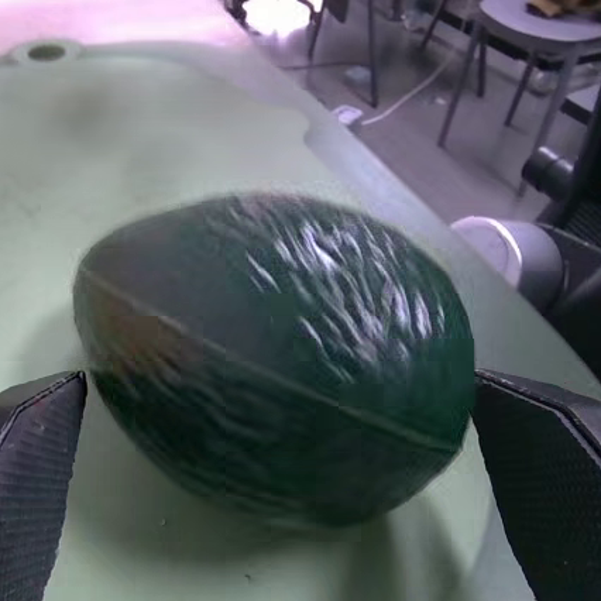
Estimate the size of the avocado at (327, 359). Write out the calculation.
Actual span ≈ 6.5 cm
Edge pixels: (88, 359), (473, 359)
Span in the image = 473 − 88 = 385 px
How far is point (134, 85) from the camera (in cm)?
25.9
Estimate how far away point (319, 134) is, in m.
0.225
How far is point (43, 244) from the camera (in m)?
0.170
